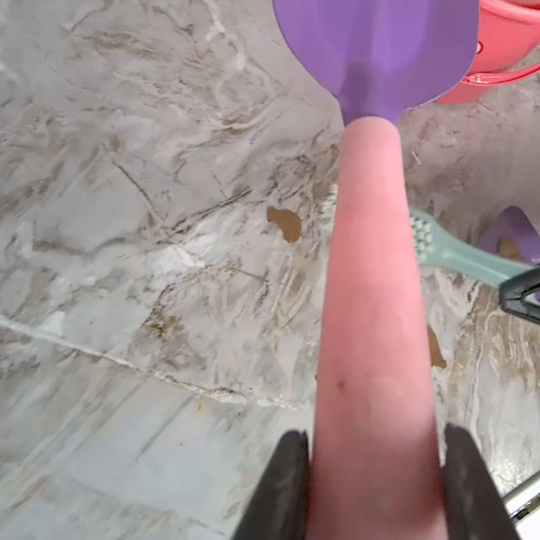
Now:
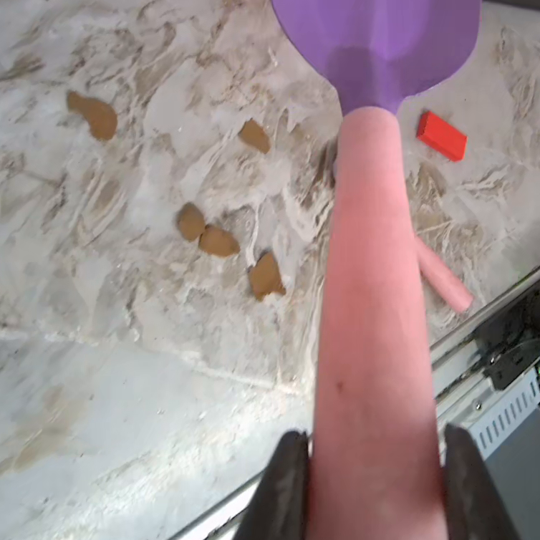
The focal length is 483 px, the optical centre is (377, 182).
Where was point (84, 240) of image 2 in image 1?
[282, 322]
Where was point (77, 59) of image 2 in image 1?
[272, 183]
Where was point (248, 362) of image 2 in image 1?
hidden
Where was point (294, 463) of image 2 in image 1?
on the gripper
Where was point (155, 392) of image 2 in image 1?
hidden
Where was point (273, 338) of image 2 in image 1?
[438, 411]
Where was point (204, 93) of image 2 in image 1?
hidden
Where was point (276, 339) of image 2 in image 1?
[442, 412]
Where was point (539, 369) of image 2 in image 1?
out of view
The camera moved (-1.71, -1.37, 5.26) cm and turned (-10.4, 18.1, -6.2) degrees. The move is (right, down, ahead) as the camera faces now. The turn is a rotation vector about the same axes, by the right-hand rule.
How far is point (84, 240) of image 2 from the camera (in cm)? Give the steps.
Same point in image 1: (282, 322)
Lens distortion: small, but non-square pixels can throw off triangulation
Depth ≈ 34.3 cm
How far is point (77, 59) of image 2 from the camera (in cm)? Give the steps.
Same point in image 1: (272, 183)
Lens distortion: small, but non-square pixels can throw off triangulation
Depth ≈ 35.7 cm
